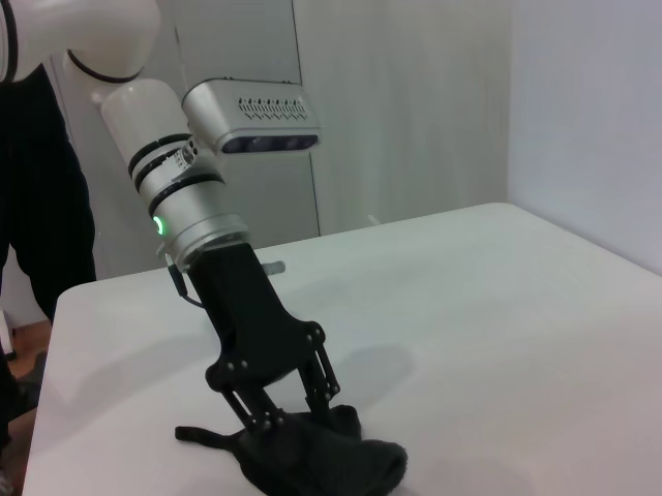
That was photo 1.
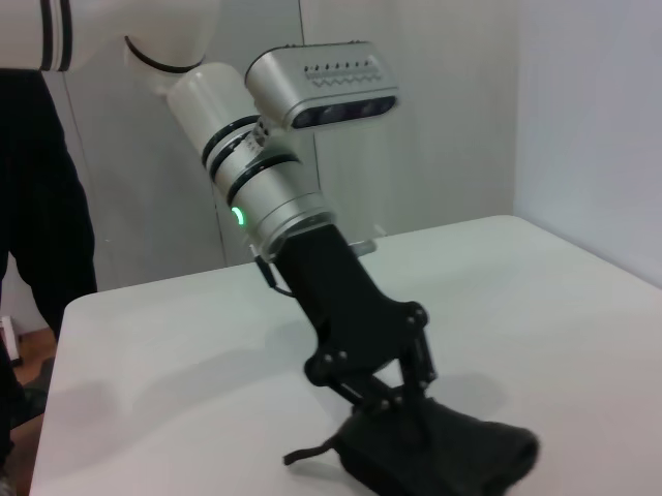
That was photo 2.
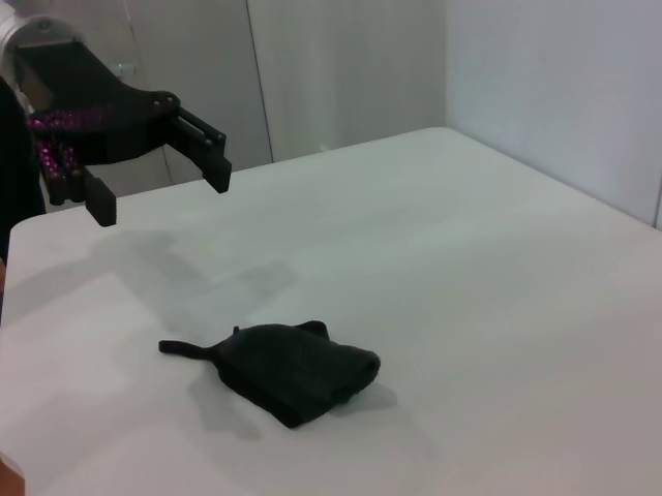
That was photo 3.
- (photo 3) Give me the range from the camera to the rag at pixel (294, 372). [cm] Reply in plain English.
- The distance between the lens and the rag at pixel (294, 372) is 41.9 centimetres.
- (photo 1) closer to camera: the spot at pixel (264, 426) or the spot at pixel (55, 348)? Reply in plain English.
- Out of the spot at pixel (264, 426) and the spot at pixel (55, 348), closest to the camera is the spot at pixel (264, 426).
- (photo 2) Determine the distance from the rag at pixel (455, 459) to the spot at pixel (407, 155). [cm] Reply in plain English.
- Taking depth into account, the rag at pixel (455, 459) and the spot at pixel (407, 155) are 116.2 centimetres apart.
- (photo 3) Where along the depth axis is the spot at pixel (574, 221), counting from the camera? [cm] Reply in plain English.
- The depth of the spot at pixel (574, 221) is 63.1 centimetres.
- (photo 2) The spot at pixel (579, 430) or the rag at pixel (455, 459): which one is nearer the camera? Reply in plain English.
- Of the spot at pixel (579, 430) and the rag at pixel (455, 459), the lower depth value goes to the rag at pixel (455, 459).
